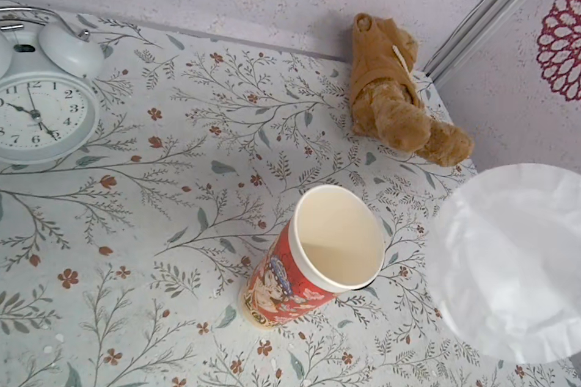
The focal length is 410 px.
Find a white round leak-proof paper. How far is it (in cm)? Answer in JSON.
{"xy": [522, 282], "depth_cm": 23.8}
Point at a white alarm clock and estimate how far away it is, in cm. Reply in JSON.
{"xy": [13, 69], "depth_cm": 31.4}
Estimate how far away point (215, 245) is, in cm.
45.3
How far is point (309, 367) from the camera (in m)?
0.447
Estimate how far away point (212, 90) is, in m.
0.549
